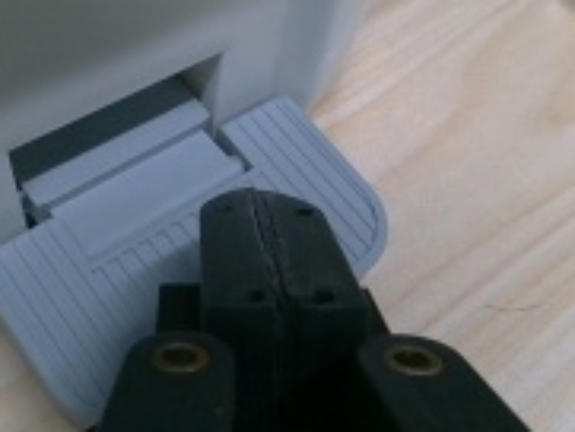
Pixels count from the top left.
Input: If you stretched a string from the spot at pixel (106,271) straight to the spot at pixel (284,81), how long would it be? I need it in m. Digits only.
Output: 0.052
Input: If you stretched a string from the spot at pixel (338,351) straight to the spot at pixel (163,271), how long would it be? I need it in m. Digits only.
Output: 0.044
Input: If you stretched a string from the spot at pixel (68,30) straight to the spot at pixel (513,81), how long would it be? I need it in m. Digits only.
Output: 0.125
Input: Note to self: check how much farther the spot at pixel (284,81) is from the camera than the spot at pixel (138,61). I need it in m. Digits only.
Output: 0.036
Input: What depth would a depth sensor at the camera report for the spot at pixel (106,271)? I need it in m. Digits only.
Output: 0.112
